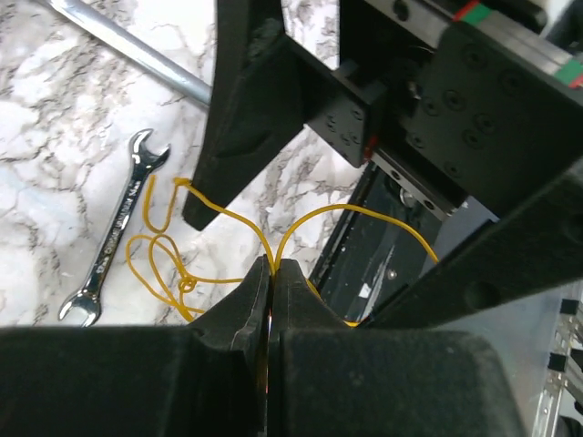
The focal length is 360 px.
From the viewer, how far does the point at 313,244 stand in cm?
35.5

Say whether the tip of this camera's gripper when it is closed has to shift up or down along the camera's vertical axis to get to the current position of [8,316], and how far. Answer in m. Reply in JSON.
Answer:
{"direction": "down", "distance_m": 0.039}

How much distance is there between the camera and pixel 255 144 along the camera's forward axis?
0.159 meters

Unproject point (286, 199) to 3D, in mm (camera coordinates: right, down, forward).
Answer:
(-7, -22, 340)

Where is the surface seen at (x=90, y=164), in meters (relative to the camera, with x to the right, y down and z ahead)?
(-0.144, -0.041, 0.250)

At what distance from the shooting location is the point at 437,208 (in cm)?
15.2

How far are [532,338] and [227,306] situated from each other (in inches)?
26.58

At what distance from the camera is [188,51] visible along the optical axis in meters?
0.294

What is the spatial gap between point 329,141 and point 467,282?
0.329 ft

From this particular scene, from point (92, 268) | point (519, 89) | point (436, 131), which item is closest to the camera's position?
point (519, 89)

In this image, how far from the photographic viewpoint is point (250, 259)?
315mm

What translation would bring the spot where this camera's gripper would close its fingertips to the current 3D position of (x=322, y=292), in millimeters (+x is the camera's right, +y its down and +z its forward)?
(35, 51, 209)

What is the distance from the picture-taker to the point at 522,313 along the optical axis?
1.901 feet

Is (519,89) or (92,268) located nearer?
(519,89)

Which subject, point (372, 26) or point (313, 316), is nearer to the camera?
point (313, 316)

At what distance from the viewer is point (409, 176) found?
15.5 centimetres

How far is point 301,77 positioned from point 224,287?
0.658 ft

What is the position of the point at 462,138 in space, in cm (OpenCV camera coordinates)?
(4.7, -2.4, 10.0)

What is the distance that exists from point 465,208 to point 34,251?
0.490 m

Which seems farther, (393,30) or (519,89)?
(393,30)

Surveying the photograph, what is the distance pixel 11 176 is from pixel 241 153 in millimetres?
171

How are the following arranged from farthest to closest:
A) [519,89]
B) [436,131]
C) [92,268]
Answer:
[92,268] > [436,131] > [519,89]

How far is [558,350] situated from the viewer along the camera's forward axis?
64.1cm

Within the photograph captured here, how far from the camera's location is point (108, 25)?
0.255 m

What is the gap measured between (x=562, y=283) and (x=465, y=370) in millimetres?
66

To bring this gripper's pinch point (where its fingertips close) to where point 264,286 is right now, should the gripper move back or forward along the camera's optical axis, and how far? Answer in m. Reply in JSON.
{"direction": "back", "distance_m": 0.040}

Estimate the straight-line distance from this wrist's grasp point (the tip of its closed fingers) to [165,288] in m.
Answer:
0.157
